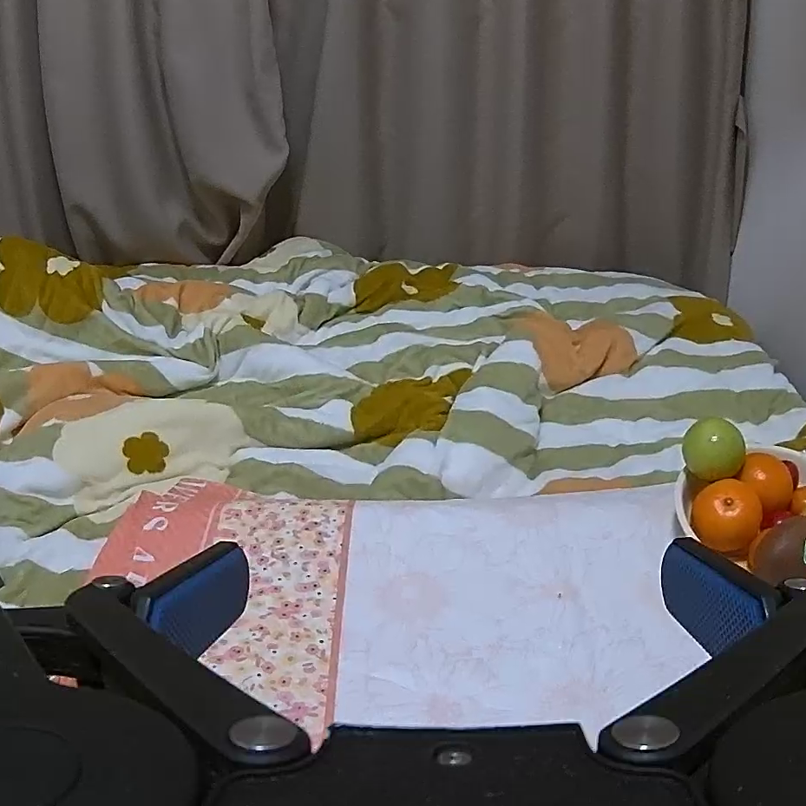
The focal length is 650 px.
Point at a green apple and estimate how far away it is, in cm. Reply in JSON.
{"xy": [714, 447], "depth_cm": 49.5}
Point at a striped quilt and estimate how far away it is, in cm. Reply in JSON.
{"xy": [63, 388], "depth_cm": 90.7}
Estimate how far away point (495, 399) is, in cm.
92.9
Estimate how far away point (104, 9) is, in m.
1.081
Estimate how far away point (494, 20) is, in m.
1.290
